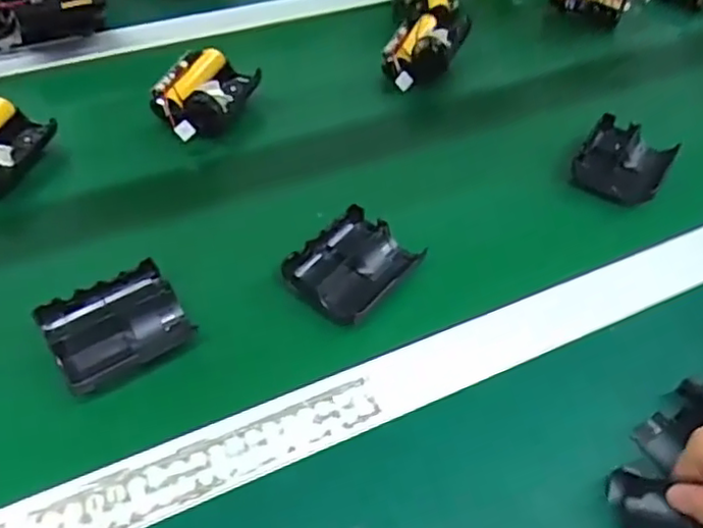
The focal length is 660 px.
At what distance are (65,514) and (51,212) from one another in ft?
0.881

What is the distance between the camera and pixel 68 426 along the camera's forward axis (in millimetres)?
526

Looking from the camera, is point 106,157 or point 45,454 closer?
point 45,454

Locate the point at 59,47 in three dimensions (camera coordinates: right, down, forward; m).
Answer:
(-0.277, -0.205, 0.624)

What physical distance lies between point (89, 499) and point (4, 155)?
0.886 ft

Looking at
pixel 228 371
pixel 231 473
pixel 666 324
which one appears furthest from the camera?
pixel 228 371

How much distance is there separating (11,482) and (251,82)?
372 millimetres

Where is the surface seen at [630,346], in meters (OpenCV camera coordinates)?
(0.179, 0.053, 0.424)

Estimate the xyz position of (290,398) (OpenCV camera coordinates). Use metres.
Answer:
(-0.036, 0.081, 0.396)

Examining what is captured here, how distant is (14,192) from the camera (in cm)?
50.9

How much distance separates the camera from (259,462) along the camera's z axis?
367 millimetres

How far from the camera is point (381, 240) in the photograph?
458 mm

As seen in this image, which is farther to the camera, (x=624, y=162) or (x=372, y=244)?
(x=624, y=162)

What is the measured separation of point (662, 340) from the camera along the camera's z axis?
432mm

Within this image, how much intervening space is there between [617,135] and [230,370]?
39.6cm

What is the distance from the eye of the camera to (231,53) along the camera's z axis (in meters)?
0.700

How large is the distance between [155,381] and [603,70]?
69.8 centimetres

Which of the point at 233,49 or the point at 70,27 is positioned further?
the point at 233,49

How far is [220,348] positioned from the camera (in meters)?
0.587

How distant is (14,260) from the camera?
1.682 feet

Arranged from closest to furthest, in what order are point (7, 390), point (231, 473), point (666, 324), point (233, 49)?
point (231, 473), point (666, 324), point (7, 390), point (233, 49)

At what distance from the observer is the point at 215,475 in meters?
0.360

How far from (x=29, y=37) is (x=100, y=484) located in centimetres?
45.3
